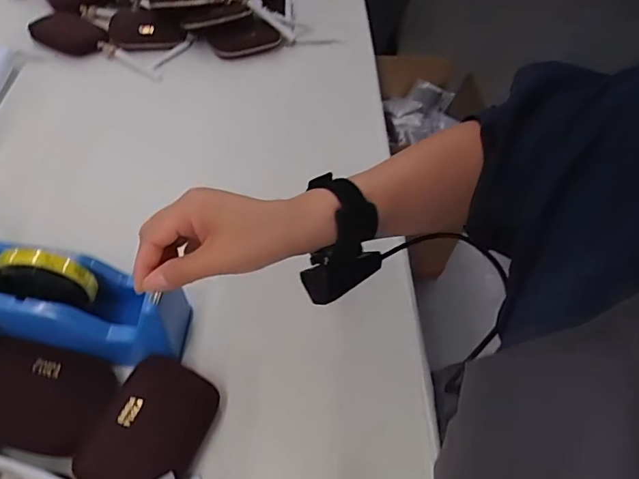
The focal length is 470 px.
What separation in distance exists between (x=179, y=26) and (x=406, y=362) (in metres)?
0.635

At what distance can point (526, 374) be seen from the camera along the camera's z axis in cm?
28.2

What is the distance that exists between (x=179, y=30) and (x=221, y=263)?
0.586 m

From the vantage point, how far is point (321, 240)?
36.3cm

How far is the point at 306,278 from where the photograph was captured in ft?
1.298

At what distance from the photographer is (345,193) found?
37.3 centimetres

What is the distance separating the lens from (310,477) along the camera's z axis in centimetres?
44.0

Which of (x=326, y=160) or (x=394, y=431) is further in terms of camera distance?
(x=326, y=160)

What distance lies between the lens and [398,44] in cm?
141.9

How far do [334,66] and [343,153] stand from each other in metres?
0.148

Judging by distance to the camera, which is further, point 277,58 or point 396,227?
point 277,58

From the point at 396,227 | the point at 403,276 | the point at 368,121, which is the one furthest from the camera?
the point at 368,121

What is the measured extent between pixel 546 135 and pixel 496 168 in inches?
1.60

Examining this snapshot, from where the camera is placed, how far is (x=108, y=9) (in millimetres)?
812

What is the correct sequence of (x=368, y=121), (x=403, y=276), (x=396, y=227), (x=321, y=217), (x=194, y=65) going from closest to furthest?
1. (x=321, y=217)
2. (x=396, y=227)
3. (x=403, y=276)
4. (x=194, y=65)
5. (x=368, y=121)

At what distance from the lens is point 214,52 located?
2.519ft

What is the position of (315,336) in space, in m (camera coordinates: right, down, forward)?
(-0.004, 0.099, 0.484)

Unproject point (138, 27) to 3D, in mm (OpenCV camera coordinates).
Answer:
(-296, -347, 763)

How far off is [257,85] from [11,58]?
375mm

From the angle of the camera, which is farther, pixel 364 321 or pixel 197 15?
pixel 197 15

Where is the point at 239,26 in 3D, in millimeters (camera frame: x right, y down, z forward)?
(-131, -351, 774)

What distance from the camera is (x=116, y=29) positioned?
0.774m

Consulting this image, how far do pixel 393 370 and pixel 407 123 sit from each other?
1.061 meters
